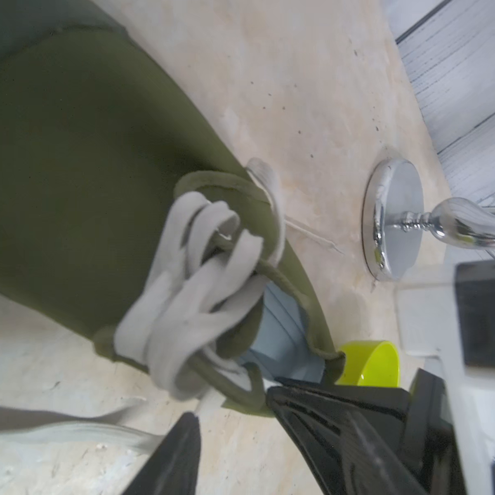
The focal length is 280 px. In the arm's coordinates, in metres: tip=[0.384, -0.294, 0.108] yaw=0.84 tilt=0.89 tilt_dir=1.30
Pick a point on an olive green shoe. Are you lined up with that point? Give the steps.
Olive green shoe: pixel (29, 172)
Spot straight below the gripper: (143, 342)
Offset right in the picture ≈ -0.045 m
Offset up in the picture ≈ 0.080 m
Picture right, in the arm's axes = (cos(yaw), sin(yaw)) = (cos(0.84), sin(0.84)) = (0.667, 0.745)
Picture up, in the arm's axes = (-sin(yaw), cos(yaw)) = (-0.745, 0.667)
Move = offset right × picture right + offset up × picture up = -0.045 × (0.667, 0.745) + 0.080 × (-0.745, 0.667) = (-0.090, 0.020) m
Target = tip + move = (0.384, -0.294) + (-0.090, 0.020) = (0.294, -0.274) m
Length of the move = √((-0.090)² + 0.020²) = 0.092 m
Lined up (within 0.02 m)? 0.092 ≥ 0.02, so no
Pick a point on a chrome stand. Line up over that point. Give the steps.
Chrome stand: pixel (392, 215)
Spot straight below the gripper: (143, 342)
Offset right in the picture ≈ 0.294 m
Offset up in the picture ≈ 0.069 m
Picture right, in the arm's axes = (cos(yaw), sin(yaw)) = (cos(0.84), sin(0.84)) = (0.667, 0.745)
Picture up, in the arm's axes = (-sin(yaw), cos(yaw)) = (-0.745, 0.667)
Move = offset right × picture right + offset up × picture up = 0.294 × (0.667, 0.745) + 0.069 × (-0.745, 0.667) = (0.145, 0.265) m
Target = tip + move = (0.384, -0.294) + (0.145, 0.265) = (0.529, -0.029) m
Length of the move = √(0.145² + 0.265²) = 0.302 m
Already lined up (within 0.02 m)? 0.302 ≥ 0.02, so no
